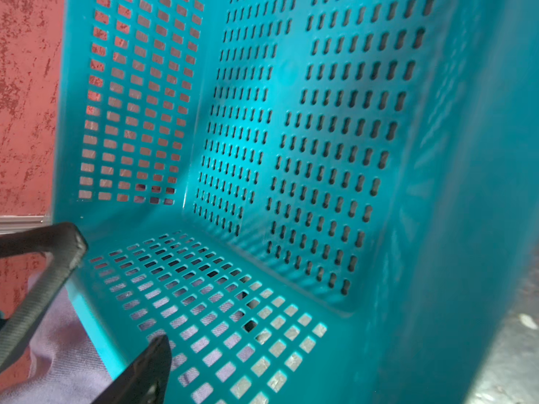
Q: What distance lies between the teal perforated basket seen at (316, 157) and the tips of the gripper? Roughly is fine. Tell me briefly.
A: Estimated at 5 inches.
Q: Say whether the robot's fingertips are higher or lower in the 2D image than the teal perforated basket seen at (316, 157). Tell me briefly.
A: The robot's fingertips are lower in the 2D image.
